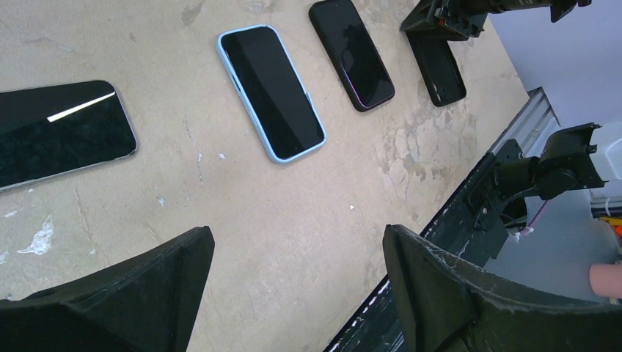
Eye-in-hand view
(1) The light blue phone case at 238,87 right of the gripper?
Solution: no
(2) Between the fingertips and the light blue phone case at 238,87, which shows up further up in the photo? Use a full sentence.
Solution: The light blue phone case at 238,87 is further up in the photo.
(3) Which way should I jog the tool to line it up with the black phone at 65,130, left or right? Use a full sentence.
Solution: To center on the black phone at 65,130, the arm must translate left.
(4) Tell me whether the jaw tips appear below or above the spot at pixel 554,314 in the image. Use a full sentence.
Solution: In the image, the jaw tips are above the spot at pixel 554,314.
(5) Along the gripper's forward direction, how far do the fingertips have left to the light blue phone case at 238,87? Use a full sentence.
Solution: Only counting the approach direction, the light blue phone case at 238,87 is forward of the fingertip plane by 208 mm.
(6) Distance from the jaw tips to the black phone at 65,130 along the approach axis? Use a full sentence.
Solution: To be level with the black phone at 65,130, the gripper must still advance 115 mm.
